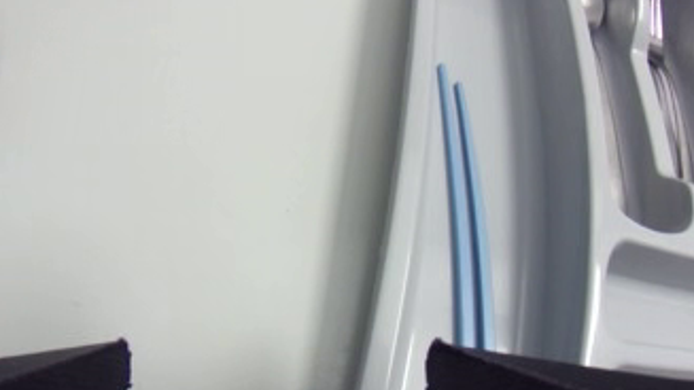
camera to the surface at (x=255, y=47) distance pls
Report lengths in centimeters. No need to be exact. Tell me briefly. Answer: From the viewpoint of this photo, the surface at (x=255, y=47) is 26cm away.
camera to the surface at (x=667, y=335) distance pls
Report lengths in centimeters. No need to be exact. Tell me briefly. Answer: From the viewpoint of this photo, the surface at (x=667, y=335) is 20cm away.
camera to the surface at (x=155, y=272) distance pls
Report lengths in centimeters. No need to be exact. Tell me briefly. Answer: From the viewpoint of this photo, the surface at (x=155, y=272) is 20cm away.
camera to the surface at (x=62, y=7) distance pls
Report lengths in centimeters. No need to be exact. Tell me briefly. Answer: From the viewpoint of this photo, the surface at (x=62, y=7) is 27cm away.
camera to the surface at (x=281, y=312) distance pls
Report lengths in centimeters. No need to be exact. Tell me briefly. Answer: From the viewpoint of this photo, the surface at (x=281, y=312) is 20cm away.
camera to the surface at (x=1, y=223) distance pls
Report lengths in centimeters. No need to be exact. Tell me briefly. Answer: From the viewpoint of this photo, the surface at (x=1, y=223) is 20cm away.
